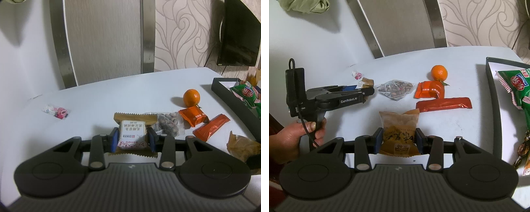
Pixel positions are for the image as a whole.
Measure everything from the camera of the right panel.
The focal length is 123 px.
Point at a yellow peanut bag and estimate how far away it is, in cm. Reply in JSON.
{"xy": [399, 128], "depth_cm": 13.3}
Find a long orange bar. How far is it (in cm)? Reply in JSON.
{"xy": [444, 104], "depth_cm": 23.7}
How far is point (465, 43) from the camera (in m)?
0.484
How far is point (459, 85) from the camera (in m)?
0.273
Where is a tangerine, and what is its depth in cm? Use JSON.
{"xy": [439, 73], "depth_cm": 27.4}
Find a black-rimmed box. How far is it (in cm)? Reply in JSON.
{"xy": [494, 91], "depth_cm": 18.4}
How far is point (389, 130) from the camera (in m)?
0.134
